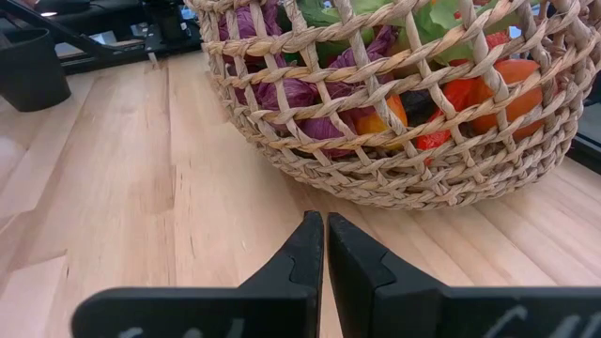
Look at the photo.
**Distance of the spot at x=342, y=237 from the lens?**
8.3 cm

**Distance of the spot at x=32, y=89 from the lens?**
47.2 cm

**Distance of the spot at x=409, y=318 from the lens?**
4.5 cm

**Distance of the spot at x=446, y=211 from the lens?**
25.7 cm

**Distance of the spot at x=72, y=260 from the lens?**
25.2 cm

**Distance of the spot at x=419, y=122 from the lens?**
18.9 cm

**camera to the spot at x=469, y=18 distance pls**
13.6 cm

